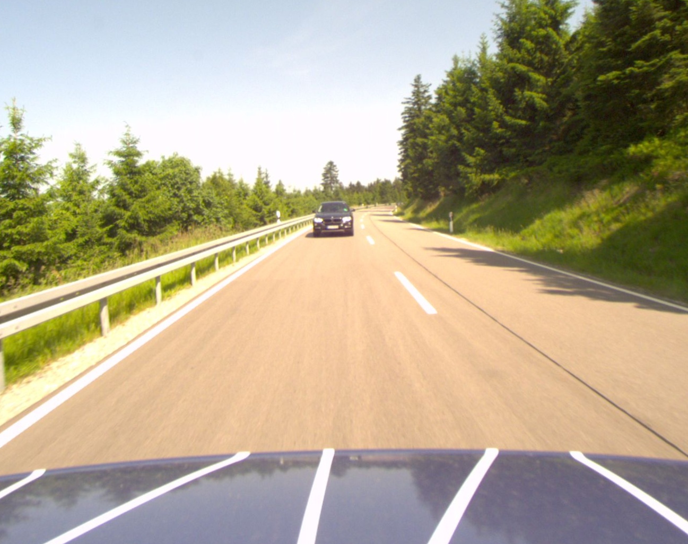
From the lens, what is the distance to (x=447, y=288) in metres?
9.32

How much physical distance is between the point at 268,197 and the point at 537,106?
29198mm

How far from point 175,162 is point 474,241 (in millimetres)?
20806

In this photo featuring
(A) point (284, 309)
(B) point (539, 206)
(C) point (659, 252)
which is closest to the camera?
(A) point (284, 309)

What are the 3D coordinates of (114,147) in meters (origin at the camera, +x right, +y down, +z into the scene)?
(-10.62, -5.74, 21.42)

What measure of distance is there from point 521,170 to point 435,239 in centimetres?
1077

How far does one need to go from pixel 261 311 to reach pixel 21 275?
13457mm

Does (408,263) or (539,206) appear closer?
(408,263)

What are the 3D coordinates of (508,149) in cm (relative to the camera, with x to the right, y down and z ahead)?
(998, -750, 2891)

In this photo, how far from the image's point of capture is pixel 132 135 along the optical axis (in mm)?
22190

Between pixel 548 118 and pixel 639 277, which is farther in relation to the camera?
pixel 548 118

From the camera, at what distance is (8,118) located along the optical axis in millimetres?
16344

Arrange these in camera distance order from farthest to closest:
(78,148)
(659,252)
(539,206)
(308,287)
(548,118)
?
(548,118) > (78,148) > (539,206) > (659,252) > (308,287)

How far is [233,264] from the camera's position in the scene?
1407 cm

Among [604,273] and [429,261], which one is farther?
[429,261]

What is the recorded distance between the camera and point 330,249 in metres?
17.6

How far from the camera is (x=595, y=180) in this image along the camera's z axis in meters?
19.2

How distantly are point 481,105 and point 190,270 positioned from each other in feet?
86.3

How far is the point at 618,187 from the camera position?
16.5 metres

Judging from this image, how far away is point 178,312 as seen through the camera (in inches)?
318

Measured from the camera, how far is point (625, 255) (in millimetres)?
12796

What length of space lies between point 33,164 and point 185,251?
943 centimetres

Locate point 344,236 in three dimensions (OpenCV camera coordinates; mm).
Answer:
(-1, -1778, 23459)
